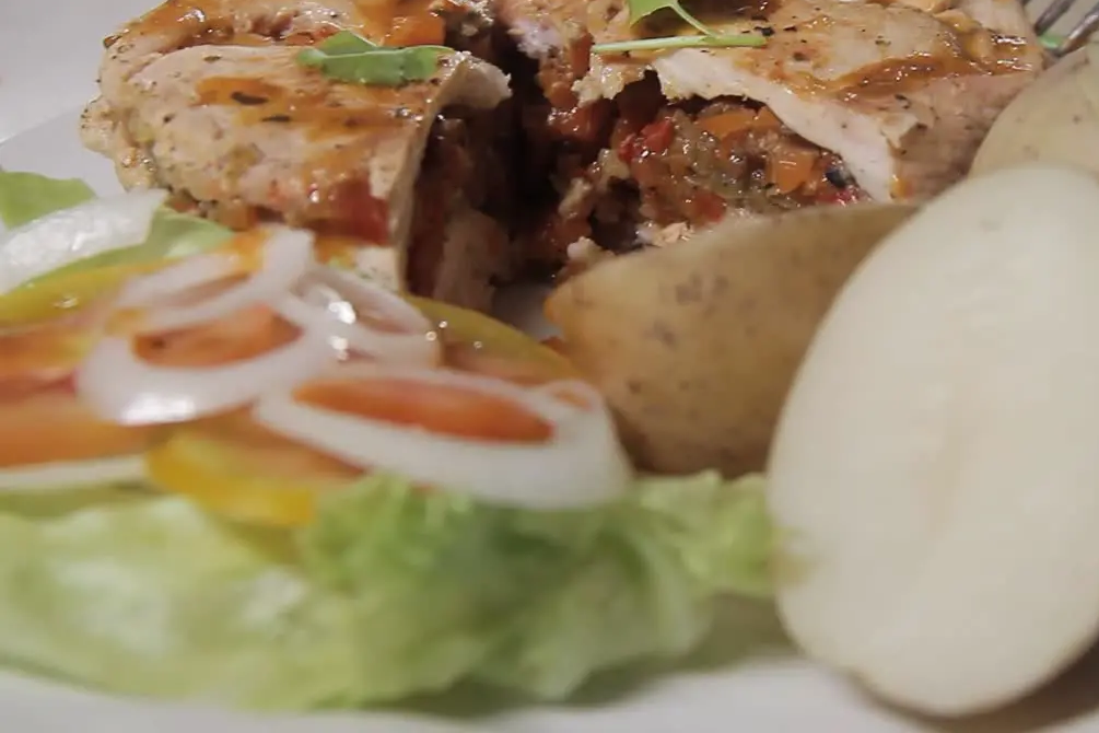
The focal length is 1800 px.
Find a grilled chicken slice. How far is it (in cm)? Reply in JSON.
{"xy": [318, 126], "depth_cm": 30.3}
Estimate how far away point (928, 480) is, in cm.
23.2
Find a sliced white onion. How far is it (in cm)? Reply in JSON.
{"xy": [466, 460], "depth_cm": 23.5}
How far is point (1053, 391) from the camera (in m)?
0.225
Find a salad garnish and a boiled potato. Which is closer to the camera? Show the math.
Salad garnish: pixel (371, 60), depth ≈ 31.9 cm
Boiled potato: pixel (988, 444), depth ≈ 22.8 cm
Compare the depths: 22.8 < 31.9
Closer: boiled potato
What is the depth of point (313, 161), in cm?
29.6
